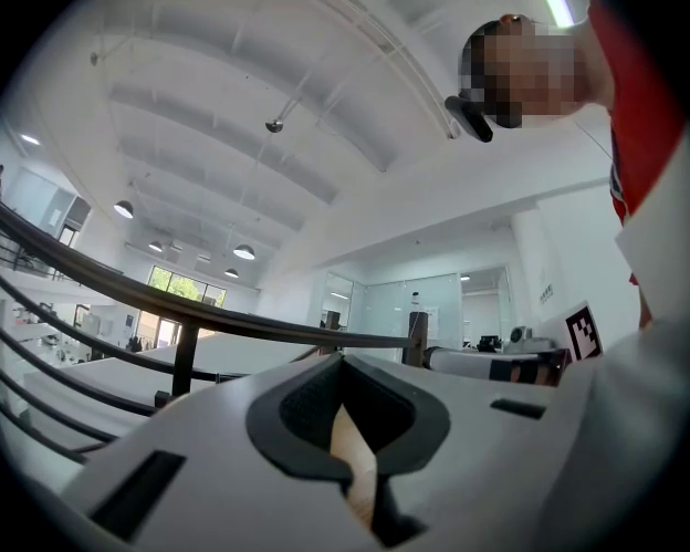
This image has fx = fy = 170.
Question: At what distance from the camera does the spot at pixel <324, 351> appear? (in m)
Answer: 2.341 m.

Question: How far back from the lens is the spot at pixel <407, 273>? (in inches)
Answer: Roughly 159.1 in.

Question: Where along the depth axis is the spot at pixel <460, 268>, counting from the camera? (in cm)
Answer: Looks like 319.1 cm.

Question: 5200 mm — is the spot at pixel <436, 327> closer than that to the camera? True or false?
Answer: true

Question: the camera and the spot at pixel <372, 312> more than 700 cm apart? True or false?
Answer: false

